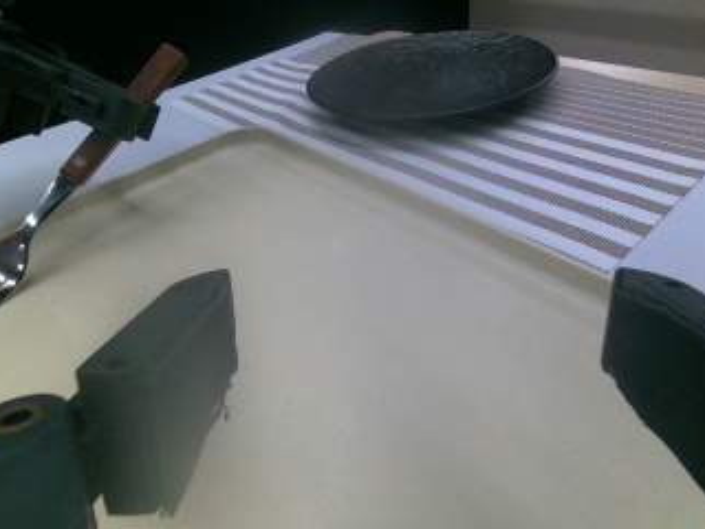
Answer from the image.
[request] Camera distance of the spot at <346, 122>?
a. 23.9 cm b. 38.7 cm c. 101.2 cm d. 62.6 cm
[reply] b
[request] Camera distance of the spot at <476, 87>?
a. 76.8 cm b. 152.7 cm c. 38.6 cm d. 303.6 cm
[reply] c
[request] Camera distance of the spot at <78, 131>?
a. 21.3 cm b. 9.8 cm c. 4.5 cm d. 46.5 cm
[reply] d
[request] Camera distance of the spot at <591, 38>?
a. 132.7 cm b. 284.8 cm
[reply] a
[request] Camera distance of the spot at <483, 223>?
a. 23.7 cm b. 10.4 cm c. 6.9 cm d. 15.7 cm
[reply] a
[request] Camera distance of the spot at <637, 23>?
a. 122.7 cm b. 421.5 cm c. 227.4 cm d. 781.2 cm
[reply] a
